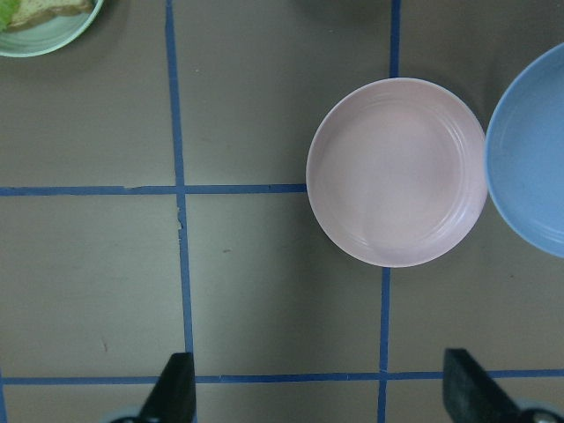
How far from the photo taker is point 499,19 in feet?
1.462

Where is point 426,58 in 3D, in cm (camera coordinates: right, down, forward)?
(15.6, -17.1, 45.1)

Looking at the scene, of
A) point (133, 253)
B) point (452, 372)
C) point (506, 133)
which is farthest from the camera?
point (133, 253)

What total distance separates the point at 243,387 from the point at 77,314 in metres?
0.223

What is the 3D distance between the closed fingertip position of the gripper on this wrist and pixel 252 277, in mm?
335

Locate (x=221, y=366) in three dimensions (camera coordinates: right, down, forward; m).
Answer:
(-0.078, 0.191, 0.511)

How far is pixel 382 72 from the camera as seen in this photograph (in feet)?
1.486

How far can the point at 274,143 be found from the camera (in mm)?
465

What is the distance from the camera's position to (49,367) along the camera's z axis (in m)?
0.508

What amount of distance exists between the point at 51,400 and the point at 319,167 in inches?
17.55

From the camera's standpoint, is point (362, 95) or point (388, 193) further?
point (388, 193)

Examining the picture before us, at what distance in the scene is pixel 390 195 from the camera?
472 mm

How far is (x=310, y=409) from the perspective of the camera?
0.523 m

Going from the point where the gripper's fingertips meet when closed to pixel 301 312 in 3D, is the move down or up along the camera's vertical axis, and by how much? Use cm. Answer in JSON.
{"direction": "down", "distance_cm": 6.4}

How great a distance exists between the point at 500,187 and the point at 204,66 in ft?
1.123

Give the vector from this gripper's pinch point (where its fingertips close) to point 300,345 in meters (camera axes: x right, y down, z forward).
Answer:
(0.008, 0.108, 0.348)

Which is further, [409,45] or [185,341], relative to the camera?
[185,341]

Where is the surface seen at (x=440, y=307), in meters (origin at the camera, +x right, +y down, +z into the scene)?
(0.192, 0.116, 0.503)

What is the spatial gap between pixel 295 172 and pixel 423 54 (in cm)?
19.1

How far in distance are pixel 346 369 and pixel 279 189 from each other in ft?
0.797

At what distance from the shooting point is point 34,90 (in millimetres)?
449

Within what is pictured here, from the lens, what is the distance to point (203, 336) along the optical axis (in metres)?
0.503

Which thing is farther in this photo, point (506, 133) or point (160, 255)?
point (160, 255)

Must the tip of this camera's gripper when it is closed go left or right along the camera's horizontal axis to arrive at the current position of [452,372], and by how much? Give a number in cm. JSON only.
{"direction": "right", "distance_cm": 4.5}

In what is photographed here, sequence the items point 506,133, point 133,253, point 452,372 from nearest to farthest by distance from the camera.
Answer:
point 452,372 < point 506,133 < point 133,253

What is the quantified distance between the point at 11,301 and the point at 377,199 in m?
0.455

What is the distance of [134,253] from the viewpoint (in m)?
0.482
